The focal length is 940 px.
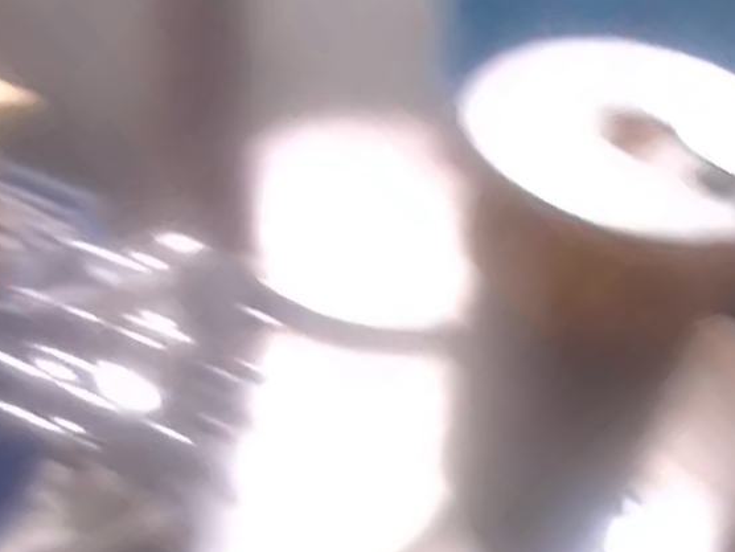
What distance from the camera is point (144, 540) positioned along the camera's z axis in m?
0.436

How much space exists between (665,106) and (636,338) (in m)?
0.178

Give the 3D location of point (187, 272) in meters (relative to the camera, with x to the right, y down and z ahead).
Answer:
(-0.103, -0.002, 0.533)

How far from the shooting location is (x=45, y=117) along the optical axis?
3.017ft

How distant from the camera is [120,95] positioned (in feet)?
3.043

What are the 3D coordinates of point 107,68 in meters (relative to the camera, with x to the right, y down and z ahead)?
(-0.246, -0.194, 0.897)

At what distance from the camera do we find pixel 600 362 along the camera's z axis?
59.3cm

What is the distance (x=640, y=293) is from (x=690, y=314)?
0.101 feet

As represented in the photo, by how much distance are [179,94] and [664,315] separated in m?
0.546

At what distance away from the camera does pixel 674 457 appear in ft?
1.916

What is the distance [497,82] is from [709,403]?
0.832ft

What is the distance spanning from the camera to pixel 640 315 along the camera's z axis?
0.585 meters

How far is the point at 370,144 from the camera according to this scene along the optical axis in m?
0.769

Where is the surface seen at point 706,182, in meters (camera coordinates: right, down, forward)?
(0.144, -0.039, 0.427)

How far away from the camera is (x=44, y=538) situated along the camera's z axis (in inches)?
16.69

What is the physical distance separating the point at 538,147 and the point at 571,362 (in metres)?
0.205

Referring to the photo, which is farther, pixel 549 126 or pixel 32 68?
pixel 32 68

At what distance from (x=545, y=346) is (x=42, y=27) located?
1.784 ft

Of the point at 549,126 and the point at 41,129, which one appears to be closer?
the point at 549,126

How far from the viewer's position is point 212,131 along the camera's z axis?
0.968m
